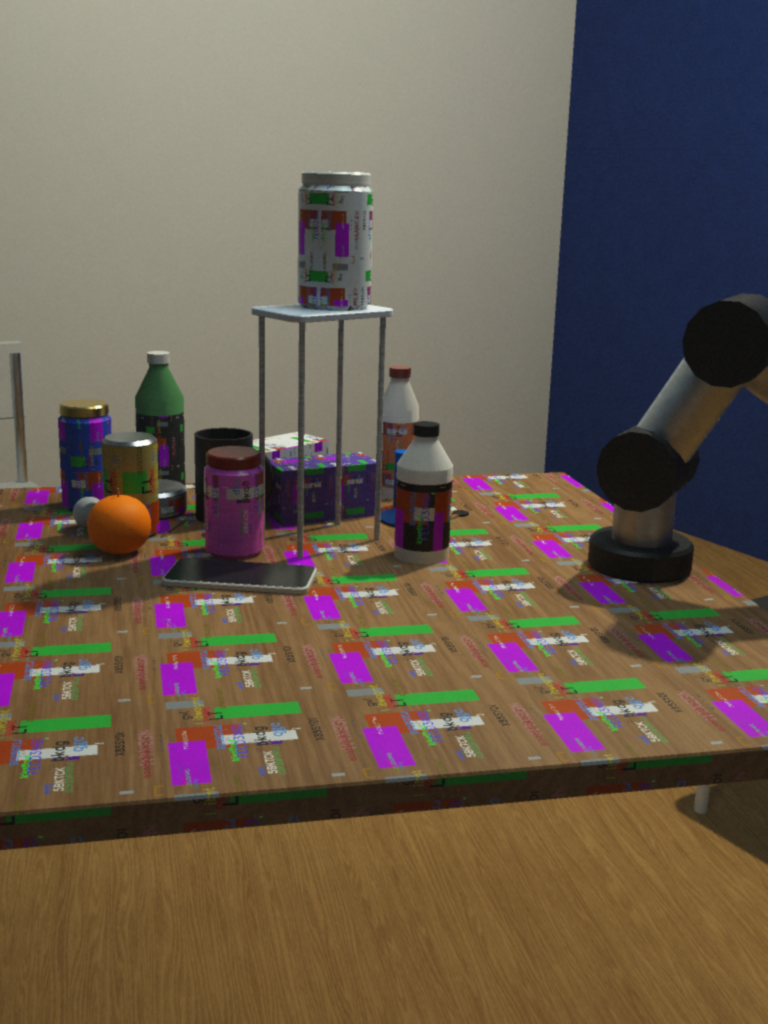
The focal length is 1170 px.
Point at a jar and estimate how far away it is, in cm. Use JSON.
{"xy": [82, 448], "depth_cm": 149.6}
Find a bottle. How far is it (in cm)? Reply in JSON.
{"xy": [423, 499], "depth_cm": 134.5}
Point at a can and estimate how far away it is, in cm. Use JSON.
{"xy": [132, 470], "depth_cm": 139.5}
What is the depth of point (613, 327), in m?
4.73
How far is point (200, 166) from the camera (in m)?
3.97
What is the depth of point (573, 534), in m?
1.50
